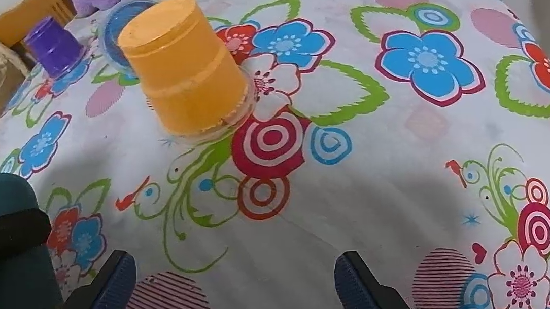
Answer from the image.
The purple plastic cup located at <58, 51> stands 7.8 cm high.
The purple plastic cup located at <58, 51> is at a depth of 35.4 cm.
